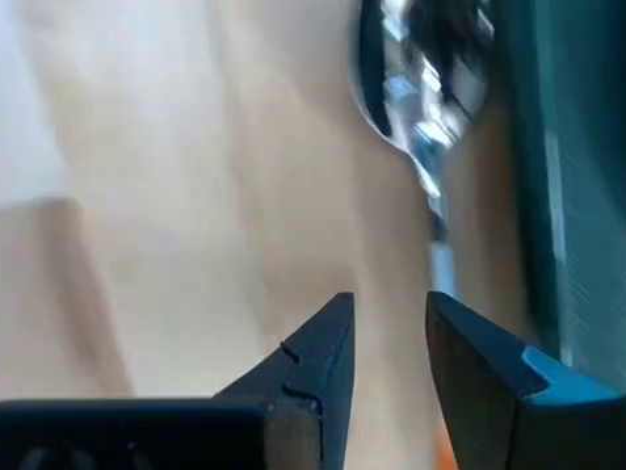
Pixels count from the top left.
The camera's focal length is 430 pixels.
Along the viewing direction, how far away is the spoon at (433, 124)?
10.0 cm
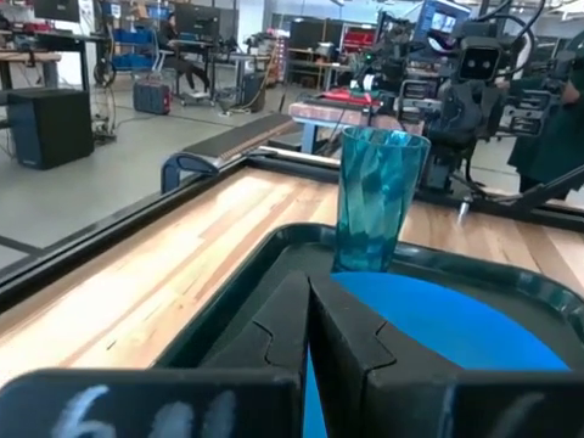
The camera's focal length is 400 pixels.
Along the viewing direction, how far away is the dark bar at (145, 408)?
3.5 cm
